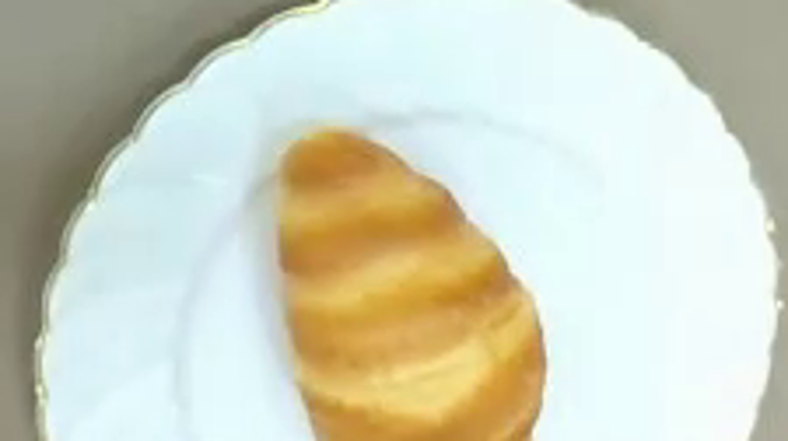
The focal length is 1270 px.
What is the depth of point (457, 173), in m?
0.352
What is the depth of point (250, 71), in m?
0.329
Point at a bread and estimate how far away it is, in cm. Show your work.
Position in the image: (418, 337)
Opposite edges: (299, 373), (541, 331)
Span in the image = √((541 − 299)² + (373 − 331)²) = 246 px
True span ≈ 6.6 cm
Distance = focal length × true span / span in the image = 1270 × 6.6 / 246 = 34.1 cm
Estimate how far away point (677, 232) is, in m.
0.366
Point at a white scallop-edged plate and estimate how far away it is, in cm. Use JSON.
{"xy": [572, 141], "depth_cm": 35.3}
